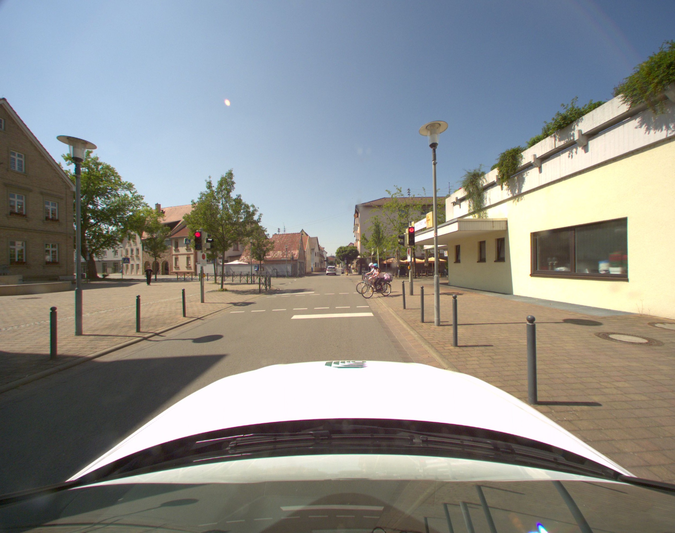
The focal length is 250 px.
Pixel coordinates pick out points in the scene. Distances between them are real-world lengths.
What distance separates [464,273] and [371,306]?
749 cm

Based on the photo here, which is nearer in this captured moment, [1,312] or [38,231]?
[1,312]

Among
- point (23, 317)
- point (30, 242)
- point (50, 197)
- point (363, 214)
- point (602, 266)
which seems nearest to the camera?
point (602, 266)

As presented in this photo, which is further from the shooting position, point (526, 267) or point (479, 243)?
point (479, 243)

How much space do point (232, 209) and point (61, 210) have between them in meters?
23.9

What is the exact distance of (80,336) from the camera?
5749mm

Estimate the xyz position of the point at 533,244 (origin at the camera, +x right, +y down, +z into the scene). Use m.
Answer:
(6.93, -0.73, 9.13)

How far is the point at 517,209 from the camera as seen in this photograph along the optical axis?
9816 millimetres

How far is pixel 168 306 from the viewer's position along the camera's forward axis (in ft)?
33.4

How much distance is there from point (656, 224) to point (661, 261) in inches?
31.7

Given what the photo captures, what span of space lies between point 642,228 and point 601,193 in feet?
4.38

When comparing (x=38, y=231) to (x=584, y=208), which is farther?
(x=38, y=231)

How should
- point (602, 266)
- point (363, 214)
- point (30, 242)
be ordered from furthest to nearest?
point (363, 214) → point (30, 242) → point (602, 266)

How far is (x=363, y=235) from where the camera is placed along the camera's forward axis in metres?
39.8

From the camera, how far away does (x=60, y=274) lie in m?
25.2

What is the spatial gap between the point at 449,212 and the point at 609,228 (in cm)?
876

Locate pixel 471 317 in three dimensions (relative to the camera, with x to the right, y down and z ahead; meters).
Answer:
(3.25, 1.30, 6.37)

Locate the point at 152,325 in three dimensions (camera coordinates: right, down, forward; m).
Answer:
(-5.13, 1.61, 6.84)

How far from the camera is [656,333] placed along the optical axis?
4.56 m

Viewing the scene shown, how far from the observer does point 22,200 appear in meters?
22.7

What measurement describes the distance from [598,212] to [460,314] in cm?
463

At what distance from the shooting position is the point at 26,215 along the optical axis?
22.5 m

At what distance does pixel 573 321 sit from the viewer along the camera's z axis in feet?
18.5
